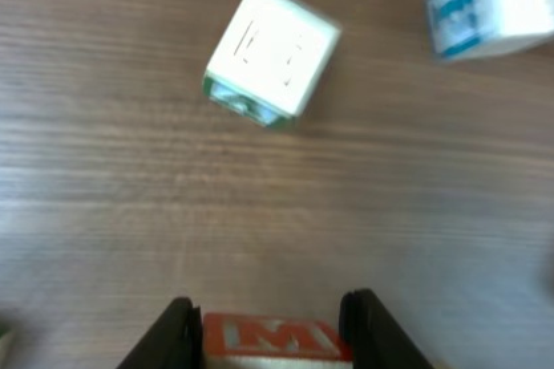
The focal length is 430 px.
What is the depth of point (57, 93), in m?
0.150
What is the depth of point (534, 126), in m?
0.185
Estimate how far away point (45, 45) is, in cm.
15.0
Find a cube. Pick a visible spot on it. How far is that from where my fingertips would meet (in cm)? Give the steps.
Where the fingertips would meet: at (267, 318), depth ≈ 9.5 cm
Cube: at (278, 40), depth ≈ 13.5 cm
Forward = object depth - fingertip depth = 13.5 - 9.5 = 4.0 cm
Right of the fingertips ≈ 0.3 cm
Down from the fingertips ≈ -7.3 cm
Total distance = sqrt(forward^2 + right^2 + down^2) = sqrt(4.0^2 + 0.3^2 + (-7.3)^2) = 8.3 cm
